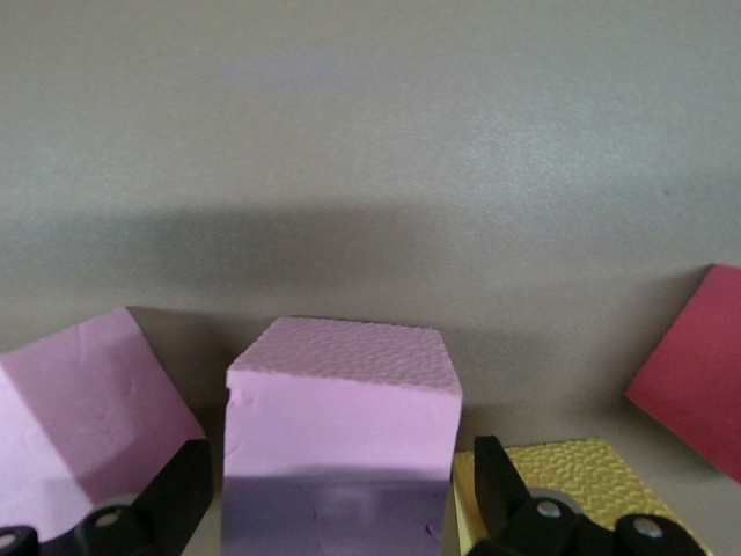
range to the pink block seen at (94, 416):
138 mm
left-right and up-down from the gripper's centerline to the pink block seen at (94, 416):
76 mm left, 20 mm up
